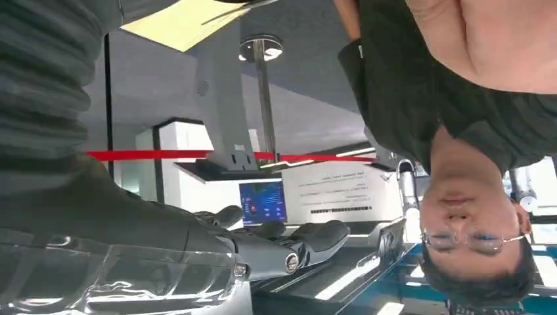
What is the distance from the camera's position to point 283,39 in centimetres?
199.5

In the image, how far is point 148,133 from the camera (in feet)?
11.388

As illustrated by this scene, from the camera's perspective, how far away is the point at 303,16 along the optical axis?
1.775 meters

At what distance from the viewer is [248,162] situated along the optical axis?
1454mm

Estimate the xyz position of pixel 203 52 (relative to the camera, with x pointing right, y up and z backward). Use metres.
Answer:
(-0.401, 0.569, -1.505)

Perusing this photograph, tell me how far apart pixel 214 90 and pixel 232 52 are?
0.919ft

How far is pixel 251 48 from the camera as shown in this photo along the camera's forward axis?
6.571ft

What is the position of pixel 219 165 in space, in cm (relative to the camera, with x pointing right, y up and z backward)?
(-29.4, -3.0, -139.8)

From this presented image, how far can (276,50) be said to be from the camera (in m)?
2.091

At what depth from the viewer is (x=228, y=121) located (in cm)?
144.3

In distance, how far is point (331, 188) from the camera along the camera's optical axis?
611.2 centimetres

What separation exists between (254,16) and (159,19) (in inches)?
50.98

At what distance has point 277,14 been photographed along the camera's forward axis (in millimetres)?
1723

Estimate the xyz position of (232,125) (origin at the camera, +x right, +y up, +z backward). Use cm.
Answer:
(-23.8, 17.4, -145.2)

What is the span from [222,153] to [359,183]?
4898 millimetres

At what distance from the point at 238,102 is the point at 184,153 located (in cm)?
40.0
